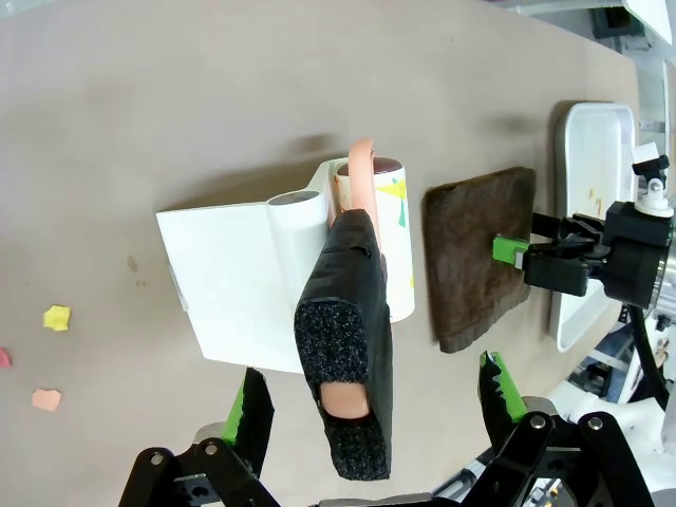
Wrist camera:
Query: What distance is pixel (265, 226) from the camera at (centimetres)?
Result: 17.9 cm.
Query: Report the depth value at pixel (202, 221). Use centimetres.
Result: 19.4 cm.
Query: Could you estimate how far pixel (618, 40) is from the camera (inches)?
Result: 90.8 in.
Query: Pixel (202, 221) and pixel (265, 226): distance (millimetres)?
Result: 42 mm.
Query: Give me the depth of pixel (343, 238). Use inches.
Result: 5.5 in.
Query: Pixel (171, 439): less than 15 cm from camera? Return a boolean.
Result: False
